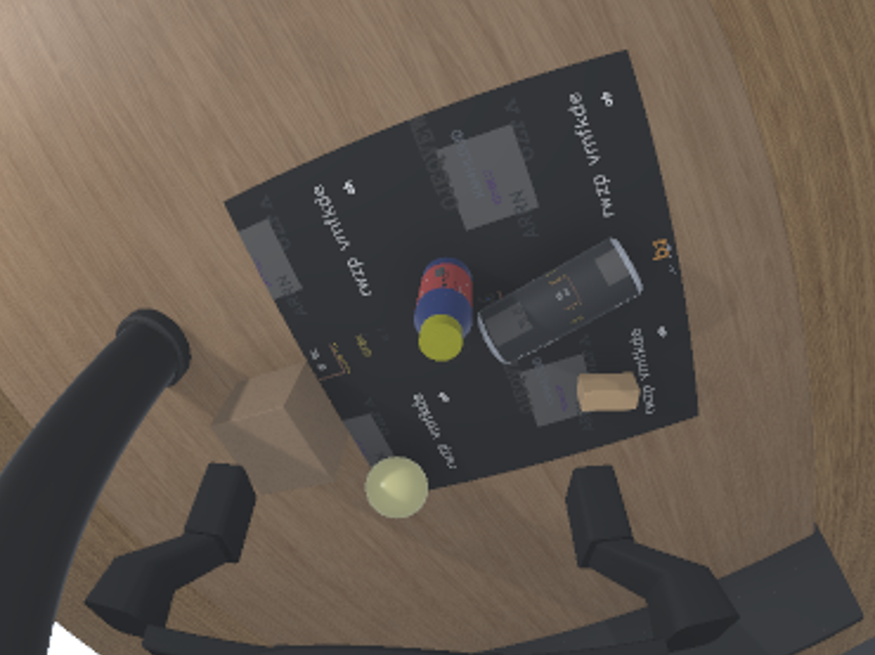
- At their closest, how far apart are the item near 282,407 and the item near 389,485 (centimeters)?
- About 3.8 cm
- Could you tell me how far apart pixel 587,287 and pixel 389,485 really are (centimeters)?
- About 27.5 cm
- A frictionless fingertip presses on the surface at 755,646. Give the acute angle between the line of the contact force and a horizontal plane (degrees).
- About 0 degrees
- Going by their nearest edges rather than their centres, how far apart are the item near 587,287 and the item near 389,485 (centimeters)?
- About 16.0 cm
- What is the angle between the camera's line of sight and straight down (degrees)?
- About 29 degrees
